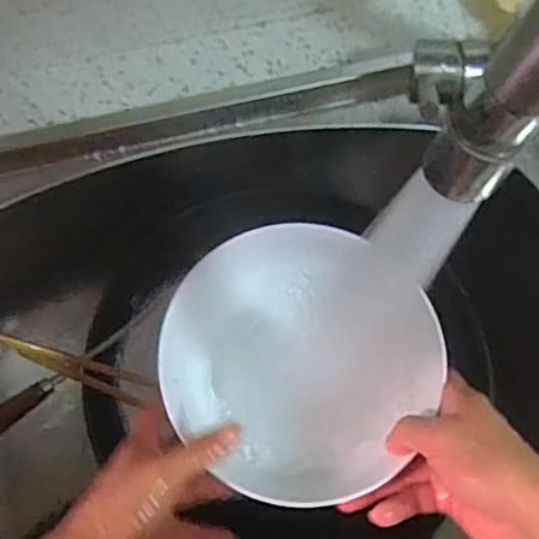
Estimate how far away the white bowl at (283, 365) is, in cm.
45.5
